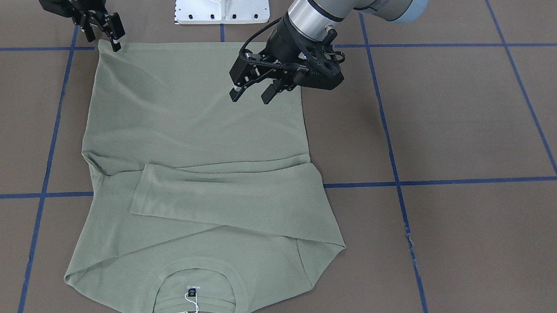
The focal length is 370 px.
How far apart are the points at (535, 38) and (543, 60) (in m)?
0.081
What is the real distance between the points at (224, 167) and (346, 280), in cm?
35.3
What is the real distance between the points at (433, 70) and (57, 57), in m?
1.007
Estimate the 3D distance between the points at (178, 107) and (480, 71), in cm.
81.9
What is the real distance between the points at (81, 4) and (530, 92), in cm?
114.6
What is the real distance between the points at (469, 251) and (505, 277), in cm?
8.3
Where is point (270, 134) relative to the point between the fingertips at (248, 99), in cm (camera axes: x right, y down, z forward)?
5.3, 6.3, 19.7
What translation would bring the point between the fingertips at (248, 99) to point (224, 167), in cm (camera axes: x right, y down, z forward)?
-5.6, 13.9, 15.5
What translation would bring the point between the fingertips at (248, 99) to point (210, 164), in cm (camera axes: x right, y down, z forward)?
-8.7, 13.2, 16.0
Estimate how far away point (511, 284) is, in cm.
77.4
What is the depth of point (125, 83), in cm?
93.2
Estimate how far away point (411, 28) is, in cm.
106.1
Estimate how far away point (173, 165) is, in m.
0.849
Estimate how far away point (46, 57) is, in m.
0.962
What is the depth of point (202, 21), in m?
1.021
